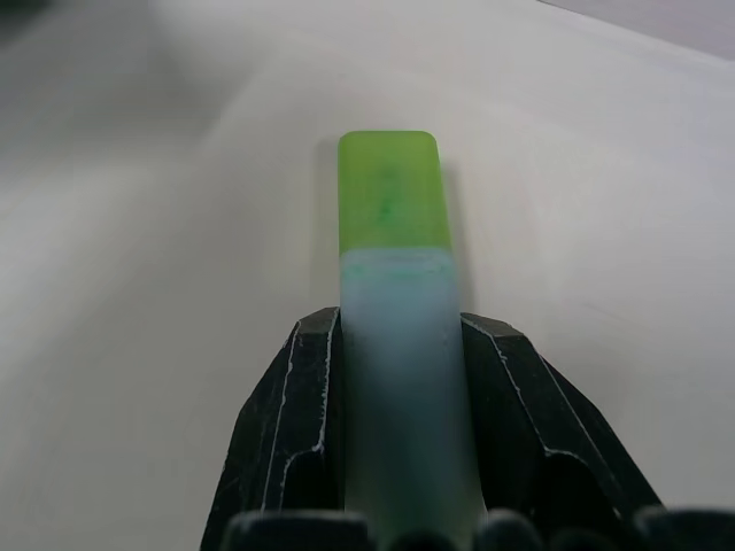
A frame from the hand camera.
- Does the camera see the surface at (x=635, y=472) from a shorter distance than the highlighter at (x=391, y=288)?
- Yes
- Does the camera see the surface at (x=617, y=307) from a shorter distance than the surface at (x=430, y=346)?
- No
- Does the camera see the surface at (x=245, y=417) from a shorter distance than the surface at (x=453, y=317)?
- Yes
- Please give distance of the surface at (x=617, y=307) from the highlighter at (x=391, y=288). A rough figure will do. Write numbers in words.
- Seven centimetres
